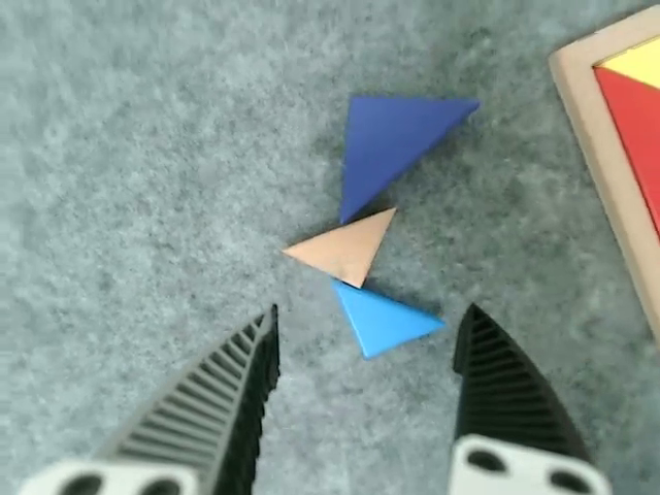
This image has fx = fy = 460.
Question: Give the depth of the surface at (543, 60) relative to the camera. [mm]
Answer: approx. 172 mm

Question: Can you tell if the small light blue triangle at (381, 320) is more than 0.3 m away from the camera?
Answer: no

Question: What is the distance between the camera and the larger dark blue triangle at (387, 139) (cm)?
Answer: approx. 17.2 cm

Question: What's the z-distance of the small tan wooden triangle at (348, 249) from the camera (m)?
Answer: approx. 0.179 m

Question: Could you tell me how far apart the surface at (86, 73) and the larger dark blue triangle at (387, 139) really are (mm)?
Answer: approx. 123 mm

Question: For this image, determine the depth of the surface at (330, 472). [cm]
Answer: approx. 19.7 cm

